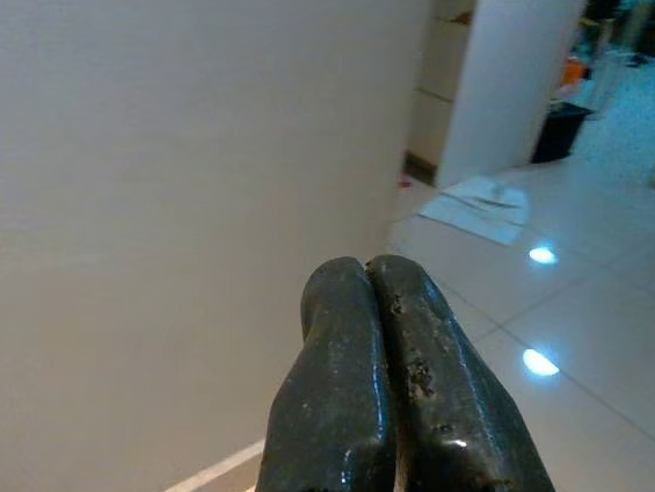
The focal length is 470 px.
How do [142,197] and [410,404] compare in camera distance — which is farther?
[142,197]

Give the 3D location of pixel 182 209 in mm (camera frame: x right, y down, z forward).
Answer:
(-145, -36, 476)

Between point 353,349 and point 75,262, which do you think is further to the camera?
point 75,262

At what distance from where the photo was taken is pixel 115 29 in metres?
0.367

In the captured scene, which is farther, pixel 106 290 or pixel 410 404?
pixel 106 290

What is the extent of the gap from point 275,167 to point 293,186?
0.037 meters

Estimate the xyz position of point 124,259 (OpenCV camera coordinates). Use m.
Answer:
(-0.199, 0.013, 0.465)

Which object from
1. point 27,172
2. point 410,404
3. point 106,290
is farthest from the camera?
point 106,290

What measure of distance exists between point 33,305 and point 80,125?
0.175m

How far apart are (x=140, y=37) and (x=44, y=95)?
86mm

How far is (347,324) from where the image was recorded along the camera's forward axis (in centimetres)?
6.9

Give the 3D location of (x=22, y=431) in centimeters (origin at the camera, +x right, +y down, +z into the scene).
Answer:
(-31.8, 19.3, 49.5)

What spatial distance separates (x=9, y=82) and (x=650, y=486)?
3.692ft

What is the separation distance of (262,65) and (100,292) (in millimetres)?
273

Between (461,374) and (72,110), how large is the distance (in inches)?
15.88

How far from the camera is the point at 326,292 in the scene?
80mm

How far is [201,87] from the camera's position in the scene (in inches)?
16.82

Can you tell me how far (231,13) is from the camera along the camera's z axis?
0.411 m

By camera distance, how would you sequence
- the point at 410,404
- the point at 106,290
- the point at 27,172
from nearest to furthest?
the point at 410,404 < the point at 27,172 < the point at 106,290

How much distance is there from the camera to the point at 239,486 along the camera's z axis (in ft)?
2.564

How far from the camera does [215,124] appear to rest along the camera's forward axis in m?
0.453

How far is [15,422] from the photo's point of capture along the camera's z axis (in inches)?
19.14

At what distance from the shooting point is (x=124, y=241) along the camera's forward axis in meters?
0.457
